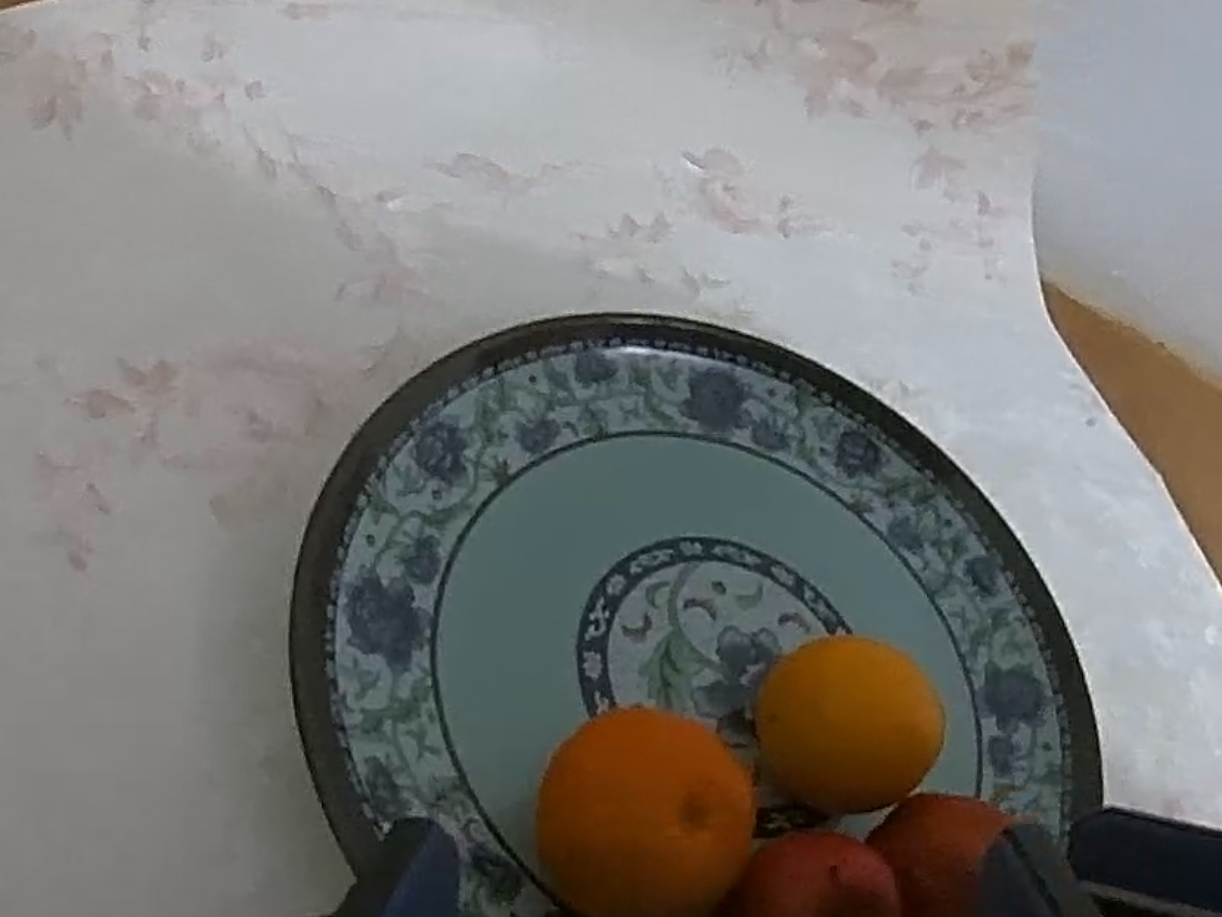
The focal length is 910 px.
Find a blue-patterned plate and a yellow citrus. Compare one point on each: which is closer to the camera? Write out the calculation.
Blue-patterned plate: pixel (605, 536), depth ≈ 19.2 cm
Yellow citrus: pixel (849, 724), depth ≈ 16.0 cm
Depths: 16.0 < 19.2
Closer to the camera: yellow citrus
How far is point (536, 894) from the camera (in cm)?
14.5
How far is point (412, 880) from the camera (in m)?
0.094
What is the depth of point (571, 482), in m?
0.194
